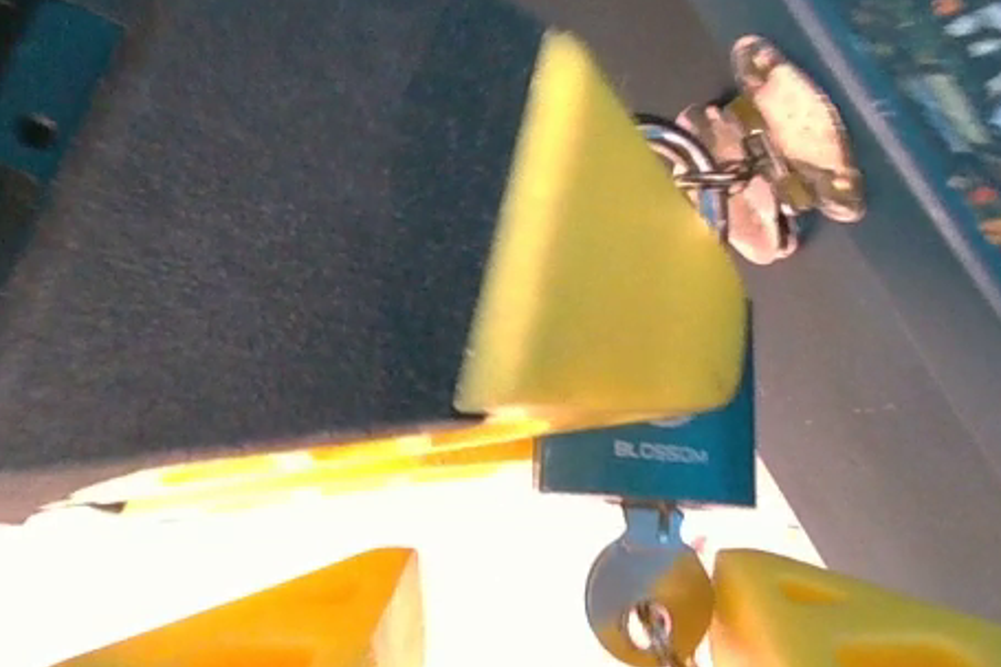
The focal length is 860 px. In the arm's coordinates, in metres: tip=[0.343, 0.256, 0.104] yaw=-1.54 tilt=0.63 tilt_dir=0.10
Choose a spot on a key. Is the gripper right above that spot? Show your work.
Key: at (650, 597)
Spot straight below the gripper: (566, 590)
Offset right in the image: about 0.009 m
Offset up in the image: about 0.001 m
Image right, in the arm's axes = (cos(yaw), sin(yaw)) = (cos(-1.54), sin(-1.54)) = (0.031, -1.000)
Image up, in the arm's axes = (-sin(yaw), cos(yaw)) = (1.000, 0.031)
Move = offset right * image right + offset up * image up = 0.009 * (0.031, -1.000) + 0.001 * (1.000, 0.031) = (0.001, -0.009) m
Target = tip + move = (0.343, 0.256) + (0.001, -0.009) = (0.344, 0.247) m
Length of the move = sqrt(0.001^2 + (-0.009)^2) = 0.009 m
Lined up (within 0.02 m)? 0.009 < 0.02, so yes
